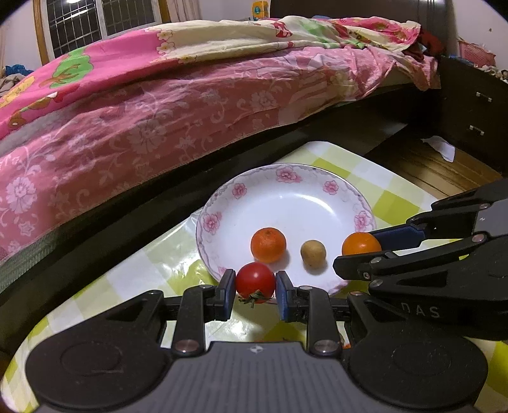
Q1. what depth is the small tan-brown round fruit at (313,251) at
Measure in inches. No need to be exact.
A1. 8 inches, roughly.

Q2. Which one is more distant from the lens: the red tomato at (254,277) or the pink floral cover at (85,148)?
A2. The pink floral cover.

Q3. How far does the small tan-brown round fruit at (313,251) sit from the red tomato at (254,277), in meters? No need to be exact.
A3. I'd say 0.09 meters.

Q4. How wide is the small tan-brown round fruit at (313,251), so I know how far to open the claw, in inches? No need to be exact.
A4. It's about 1 inch across.

